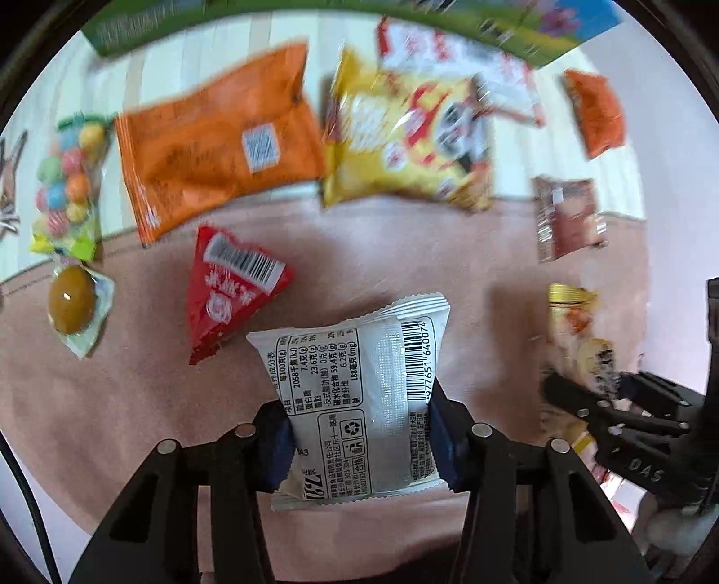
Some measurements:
Operator: Could you tell me how far apart the spot at pixel <383, 437> and the yellow panda bag near <409, 135> really are? [metres] A rough figure will do. Just the number.
Robot: 0.15
Operator: Find the real distance, not the image one, between the pink mat near <135, 404> and the silver-white snack packet near <360, 387>. [metres] A rough figure will do. Just the number.
Robot: 0.17
Operator: Estimate depth: the spot at pixel <383, 437>. [metres] A rough figure will do. Just the number.
Robot: 0.09
Operator: Tell me which of the pink mat near <135, 404> and the orange bag near <216, 148> is more distant from the lens.
Robot: pink mat
Operator: How far does the yellow panda bag near <409, 135> lie from the point of view of this shot? [metres] A rough figure will do. Just the number.
Robot: 0.13
